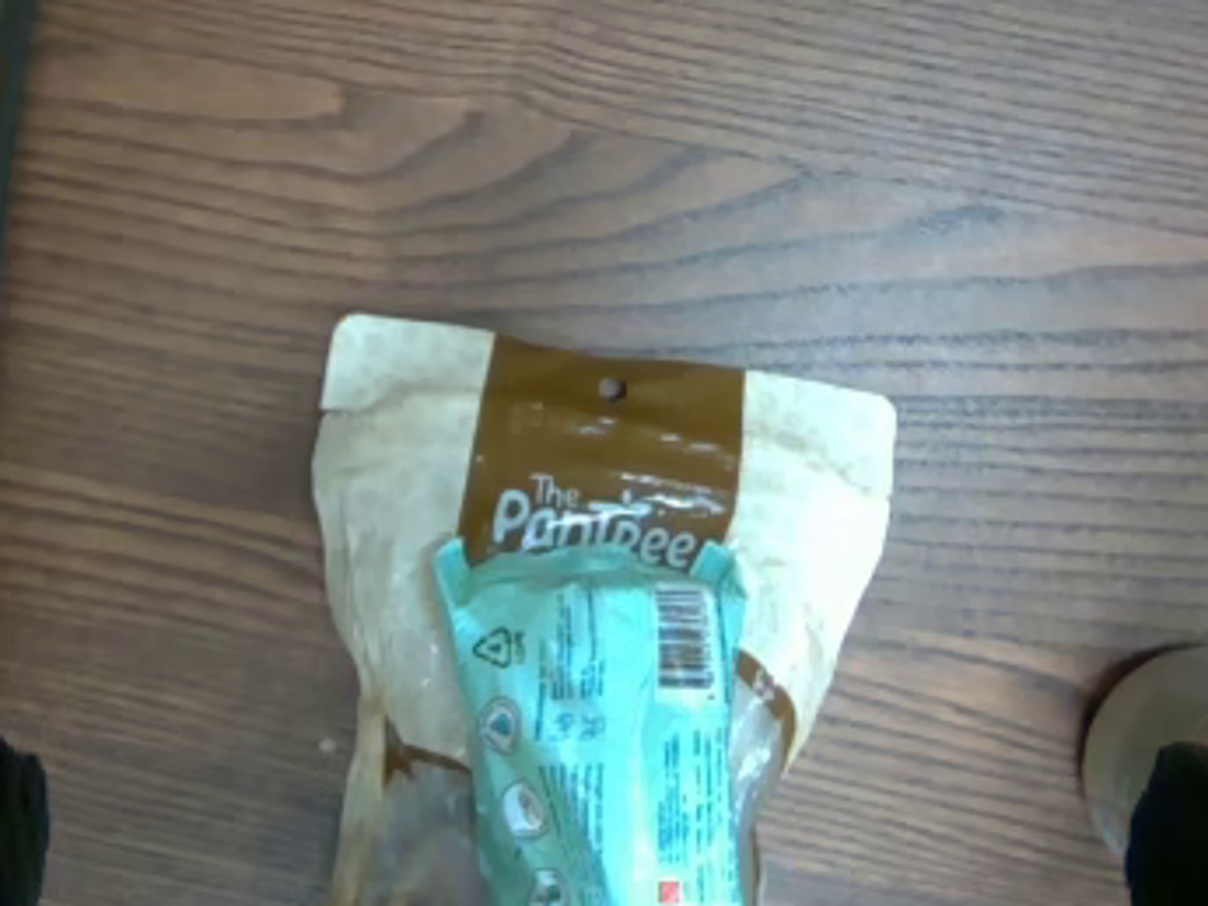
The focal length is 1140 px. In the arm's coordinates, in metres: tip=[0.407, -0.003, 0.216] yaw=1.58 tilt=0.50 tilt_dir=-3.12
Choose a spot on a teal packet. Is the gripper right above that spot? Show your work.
Teal packet: at (596, 634)
Going straight down, the gripper lands at: (575, 563)
Gap right in the picture ≈ 0.005 m
Gap up in the picture ≈ -0.016 m
Picture right, in the arm's axes = (cos(yaw), sin(yaw)) = (cos(1.58), sin(1.58)) = (-0.009, 1.000)
Picture up, in the arm's axes = (-sin(yaw), cos(yaw)) = (-1.000, -0.009)
Move = gap right · picture right + gap up · picture up = 0.005 · (-0.009, 1.000) + (-0.016) · (-1.000, -0.009) = (0.016, 0.005) m
New position = tip + move = (0.407, -0.003) + (0.016, 0.005) = (0.423, 0.002) m
Length of the move = √(0.016² + 0.005²) = 0.017 m
Lined up (within 0.02 m)? 0.017 < 0.02, so yes
